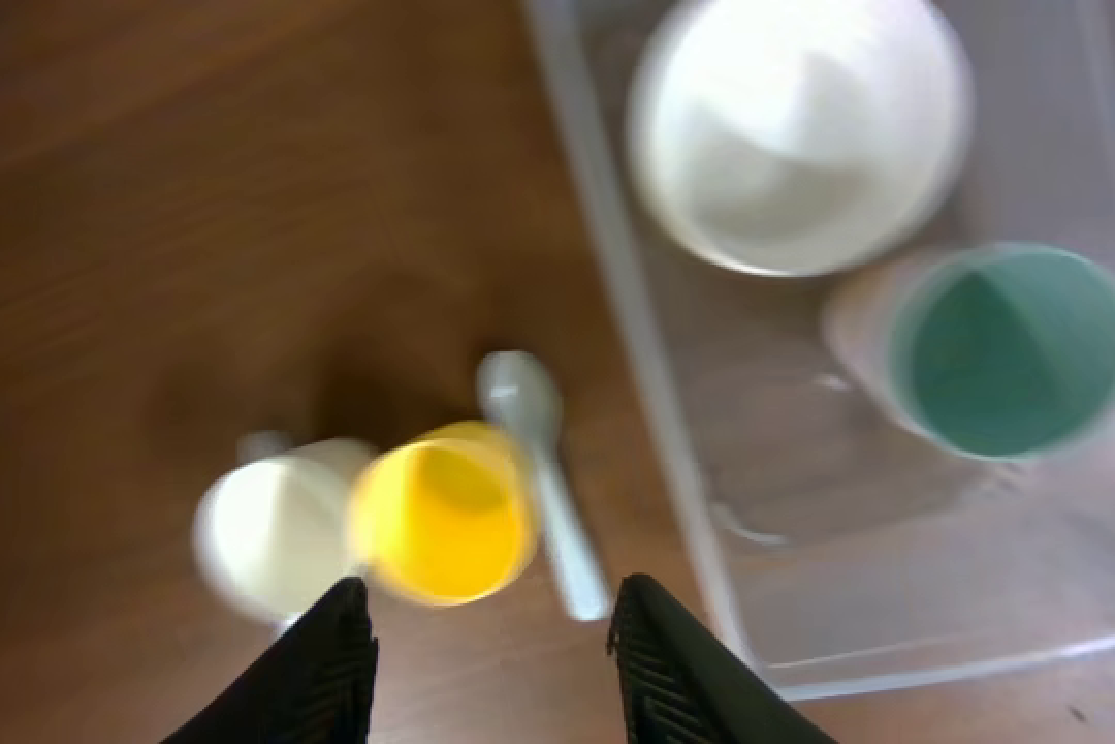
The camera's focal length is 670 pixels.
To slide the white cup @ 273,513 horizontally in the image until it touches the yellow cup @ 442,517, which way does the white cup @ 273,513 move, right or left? right
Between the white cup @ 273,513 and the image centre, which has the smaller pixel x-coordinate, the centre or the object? the object
